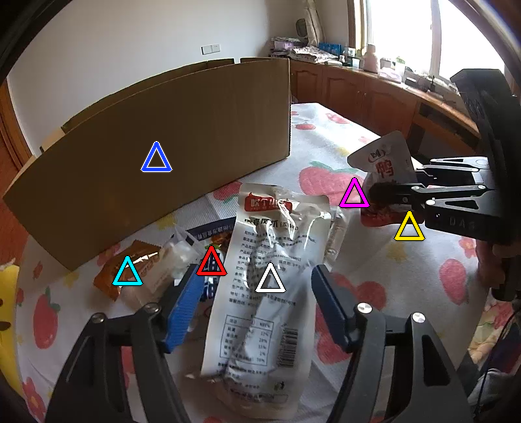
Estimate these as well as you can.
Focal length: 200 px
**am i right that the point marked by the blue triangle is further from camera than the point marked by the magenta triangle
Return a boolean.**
False

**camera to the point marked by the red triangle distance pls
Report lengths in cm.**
About 13.0cm

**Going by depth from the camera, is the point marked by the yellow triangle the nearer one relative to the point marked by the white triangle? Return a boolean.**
False

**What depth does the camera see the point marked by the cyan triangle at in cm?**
About 12.9cm

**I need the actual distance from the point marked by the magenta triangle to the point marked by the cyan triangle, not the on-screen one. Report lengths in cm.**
About 22.0cm

